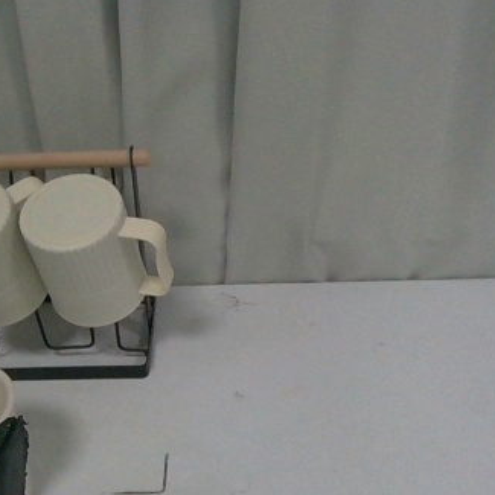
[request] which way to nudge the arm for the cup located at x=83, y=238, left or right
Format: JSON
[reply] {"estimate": "left"}
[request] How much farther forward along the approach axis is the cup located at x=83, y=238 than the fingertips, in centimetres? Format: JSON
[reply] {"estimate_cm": 29.8}
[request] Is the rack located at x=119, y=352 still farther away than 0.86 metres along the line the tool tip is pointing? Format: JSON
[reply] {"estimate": false}
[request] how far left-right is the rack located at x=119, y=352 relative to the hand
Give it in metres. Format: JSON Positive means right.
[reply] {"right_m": -0.080}
